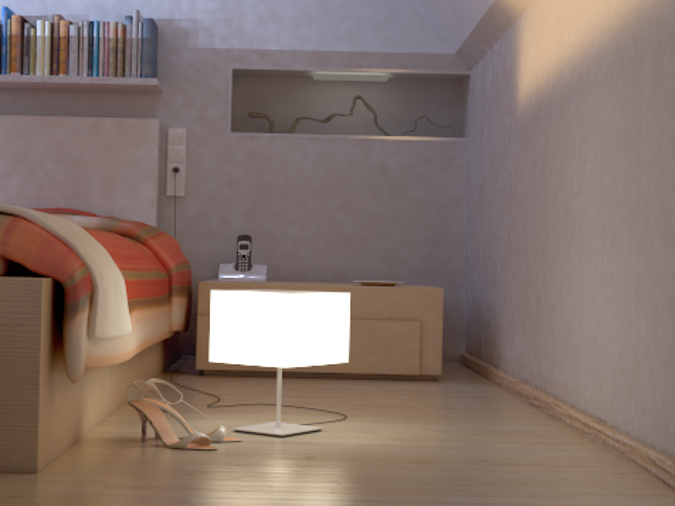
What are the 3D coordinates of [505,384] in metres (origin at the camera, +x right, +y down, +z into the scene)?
(0.55, 0.43, 4.14)

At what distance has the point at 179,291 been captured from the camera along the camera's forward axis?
13.9ft

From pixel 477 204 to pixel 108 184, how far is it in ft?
5.00

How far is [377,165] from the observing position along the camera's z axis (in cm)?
535

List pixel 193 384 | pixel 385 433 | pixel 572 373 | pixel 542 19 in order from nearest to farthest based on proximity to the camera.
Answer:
pixel 385 433 → pixel 572 373 → pixel 542 19 → pixel 193 384

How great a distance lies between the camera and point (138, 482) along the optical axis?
2.22 metres

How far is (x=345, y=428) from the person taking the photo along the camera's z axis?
3.05m

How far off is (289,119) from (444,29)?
0.86 meters

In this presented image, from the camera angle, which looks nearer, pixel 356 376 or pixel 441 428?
pixel 441 428

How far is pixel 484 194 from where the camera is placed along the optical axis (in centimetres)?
489

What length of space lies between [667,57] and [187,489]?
1.25 meters

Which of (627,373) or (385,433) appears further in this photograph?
(385,433)

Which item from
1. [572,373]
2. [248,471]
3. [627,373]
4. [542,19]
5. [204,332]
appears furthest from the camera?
[204,332]

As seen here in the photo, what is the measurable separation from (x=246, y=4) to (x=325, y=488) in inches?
136

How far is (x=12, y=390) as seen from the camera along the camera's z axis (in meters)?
2.29

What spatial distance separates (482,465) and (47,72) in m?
3.19

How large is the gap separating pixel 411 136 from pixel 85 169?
4.52ft

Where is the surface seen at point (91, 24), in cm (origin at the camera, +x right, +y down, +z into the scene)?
(-101, -93, 512)

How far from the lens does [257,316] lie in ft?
9.35

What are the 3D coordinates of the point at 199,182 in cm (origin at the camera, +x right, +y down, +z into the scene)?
(-59, -30, 533)

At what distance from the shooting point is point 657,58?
2.58 m

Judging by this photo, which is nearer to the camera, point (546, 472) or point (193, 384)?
point (546, 472)

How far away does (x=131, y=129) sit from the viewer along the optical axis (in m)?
5.22
